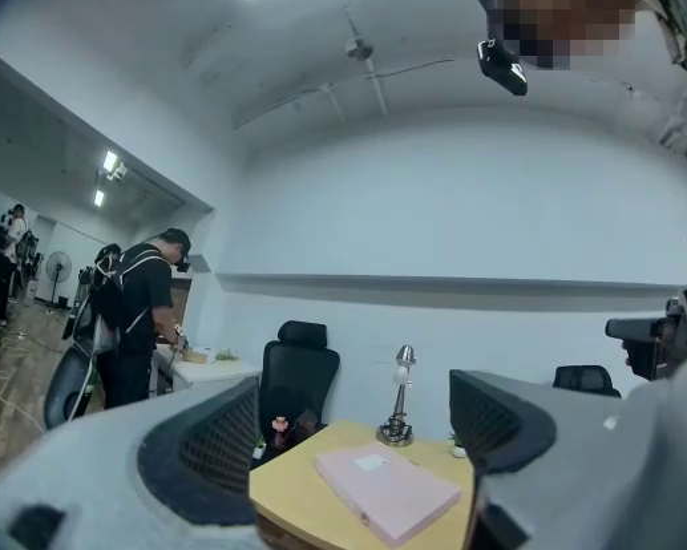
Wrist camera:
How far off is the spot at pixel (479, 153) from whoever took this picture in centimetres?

Estimated at 113.3 cm.

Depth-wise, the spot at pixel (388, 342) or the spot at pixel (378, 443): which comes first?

Pretty sure it's the spot at pixel (378, 443).

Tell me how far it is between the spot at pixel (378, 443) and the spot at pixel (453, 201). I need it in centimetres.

Roughly 130.5 cm.

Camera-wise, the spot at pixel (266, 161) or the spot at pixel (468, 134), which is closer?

Going with the spot at pixel (468, 134).

